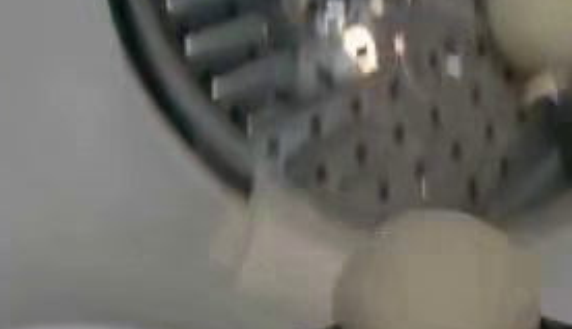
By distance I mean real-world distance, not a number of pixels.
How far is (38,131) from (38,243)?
0.071 m

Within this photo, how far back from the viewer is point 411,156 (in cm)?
37.3

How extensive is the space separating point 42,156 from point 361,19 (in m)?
0.226

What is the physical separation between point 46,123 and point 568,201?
0.327 meters

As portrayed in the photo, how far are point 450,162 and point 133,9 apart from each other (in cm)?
18.0

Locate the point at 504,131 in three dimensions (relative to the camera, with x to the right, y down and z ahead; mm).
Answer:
(127, -19, 383)

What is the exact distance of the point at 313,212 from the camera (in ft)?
1.142

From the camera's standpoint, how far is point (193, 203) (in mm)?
484

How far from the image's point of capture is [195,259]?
1.575 ft

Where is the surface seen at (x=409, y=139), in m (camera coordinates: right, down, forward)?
(0.069, -0.014, 0.374)

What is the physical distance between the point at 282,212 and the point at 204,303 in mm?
160

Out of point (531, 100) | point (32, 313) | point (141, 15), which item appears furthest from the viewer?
point (32, 313)

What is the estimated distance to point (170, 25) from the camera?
34.4 centimetres

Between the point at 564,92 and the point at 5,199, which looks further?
the point at 5,199

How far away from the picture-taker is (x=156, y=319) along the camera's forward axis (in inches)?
18.49

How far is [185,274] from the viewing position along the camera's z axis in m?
0.478

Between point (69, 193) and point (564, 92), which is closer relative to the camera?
point (564, 92)

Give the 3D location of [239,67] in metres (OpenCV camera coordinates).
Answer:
(-0.022, -0.048, 0.353)

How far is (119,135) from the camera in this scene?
47.8cm

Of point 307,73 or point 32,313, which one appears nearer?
point 307,73

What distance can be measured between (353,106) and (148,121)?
172 mm

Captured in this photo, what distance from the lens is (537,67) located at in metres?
0.375

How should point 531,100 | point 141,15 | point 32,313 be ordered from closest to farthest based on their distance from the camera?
point 141,15 → point 531,100 → point 32,313
